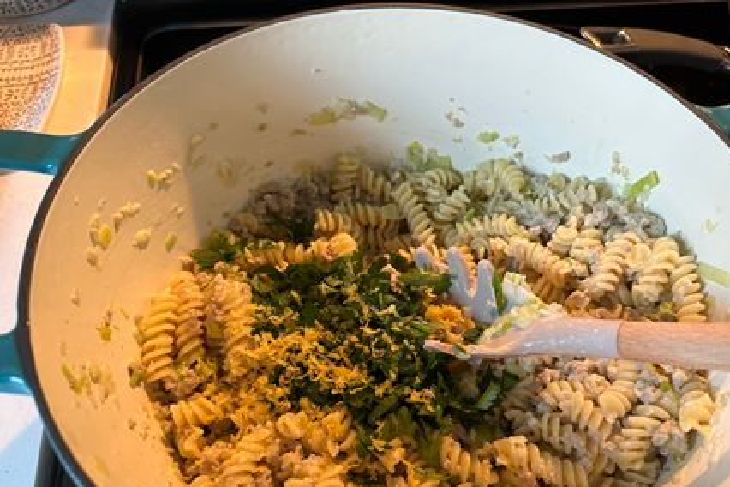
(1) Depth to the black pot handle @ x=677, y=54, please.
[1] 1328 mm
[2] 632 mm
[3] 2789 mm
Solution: [2] 632 mm
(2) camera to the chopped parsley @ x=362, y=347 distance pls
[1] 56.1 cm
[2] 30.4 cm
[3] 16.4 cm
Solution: [1] 56.1 cm
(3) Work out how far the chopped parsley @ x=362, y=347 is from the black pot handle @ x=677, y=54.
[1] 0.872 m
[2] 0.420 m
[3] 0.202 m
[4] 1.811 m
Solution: [3] 0.202 m
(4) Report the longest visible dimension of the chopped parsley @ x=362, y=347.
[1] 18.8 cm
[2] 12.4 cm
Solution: [2] 12.4 cm
